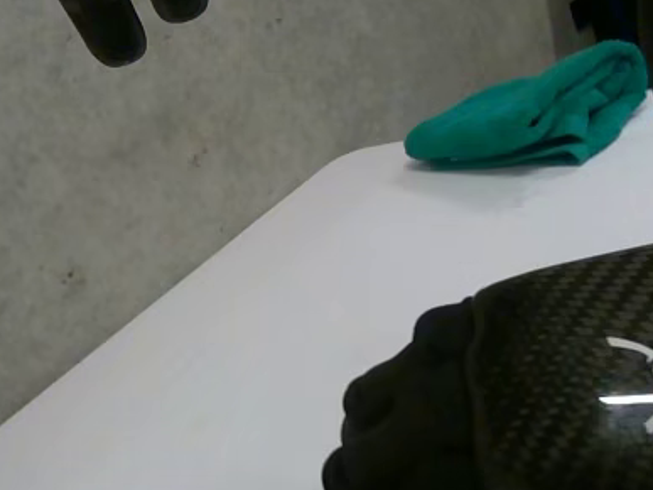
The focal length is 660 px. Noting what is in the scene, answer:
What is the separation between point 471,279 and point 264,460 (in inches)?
7.69

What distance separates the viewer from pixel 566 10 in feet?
5.438

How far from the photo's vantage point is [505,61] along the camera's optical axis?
1396mm

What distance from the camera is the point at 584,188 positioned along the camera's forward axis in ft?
1.757

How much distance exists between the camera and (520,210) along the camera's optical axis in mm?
551

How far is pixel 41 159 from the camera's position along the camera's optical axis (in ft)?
2.199

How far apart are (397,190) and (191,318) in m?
0.256

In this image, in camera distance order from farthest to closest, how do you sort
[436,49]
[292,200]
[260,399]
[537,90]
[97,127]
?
1. [436,49]
2. [292,200]
3. [97,127]
4. [537,90]
5. [260,399]

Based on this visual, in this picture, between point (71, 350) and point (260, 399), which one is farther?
point (71, 350)

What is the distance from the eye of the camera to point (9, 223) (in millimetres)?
646

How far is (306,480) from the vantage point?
37.2cm

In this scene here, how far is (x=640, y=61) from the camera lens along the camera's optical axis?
624 millimetres

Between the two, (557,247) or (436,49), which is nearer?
(557,247)

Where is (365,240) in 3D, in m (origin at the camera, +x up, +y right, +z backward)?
(0.004, 0.038, -0.642)

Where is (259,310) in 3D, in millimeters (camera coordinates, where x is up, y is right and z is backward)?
(-58, -59, -604)

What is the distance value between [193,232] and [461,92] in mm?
681

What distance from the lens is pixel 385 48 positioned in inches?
42.76

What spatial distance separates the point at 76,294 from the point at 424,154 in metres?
0.390

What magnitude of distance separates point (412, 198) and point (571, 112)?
0.596ft

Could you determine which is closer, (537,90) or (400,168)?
(537,90)

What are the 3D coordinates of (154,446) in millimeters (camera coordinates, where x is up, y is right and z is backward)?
(-139, -118, -474)

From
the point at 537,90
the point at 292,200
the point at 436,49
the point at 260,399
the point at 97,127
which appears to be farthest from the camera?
the point at 436,49

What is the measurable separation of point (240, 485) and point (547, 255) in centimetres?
25.9
